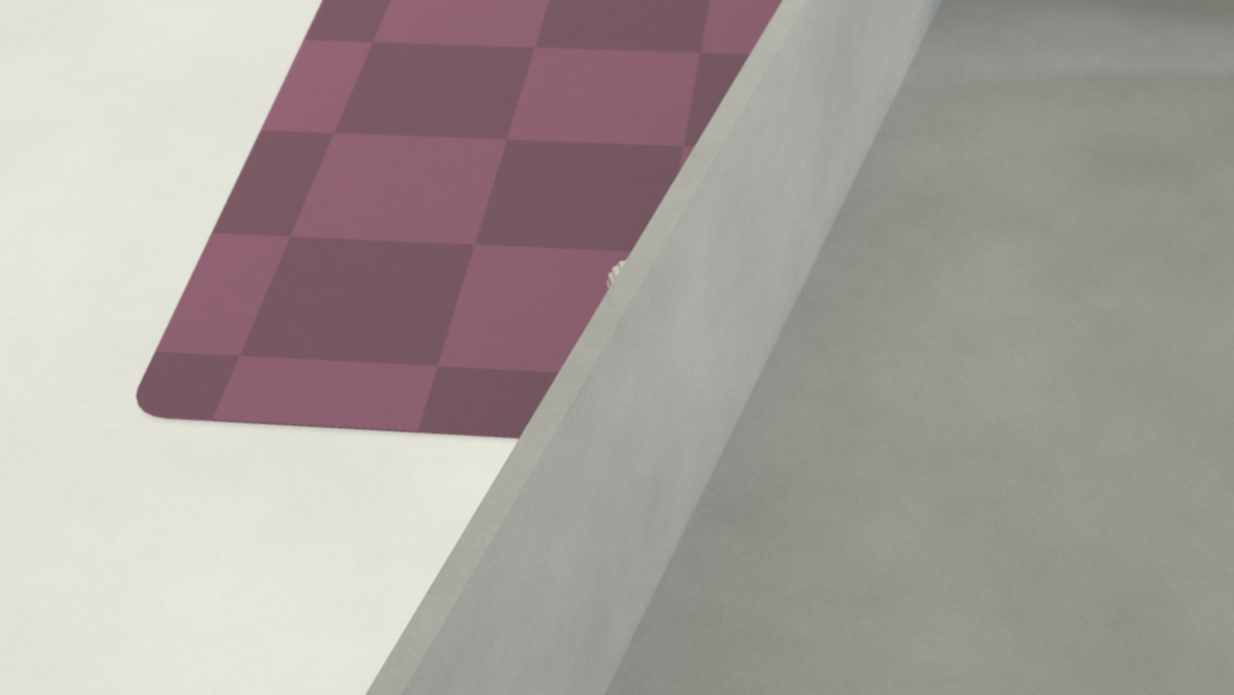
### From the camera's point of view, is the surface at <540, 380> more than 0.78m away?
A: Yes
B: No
B

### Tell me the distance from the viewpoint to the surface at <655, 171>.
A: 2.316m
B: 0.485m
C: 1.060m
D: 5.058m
B

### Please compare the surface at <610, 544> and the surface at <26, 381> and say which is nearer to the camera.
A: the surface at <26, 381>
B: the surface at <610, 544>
B

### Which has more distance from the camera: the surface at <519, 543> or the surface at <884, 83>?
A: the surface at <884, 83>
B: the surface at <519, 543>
A

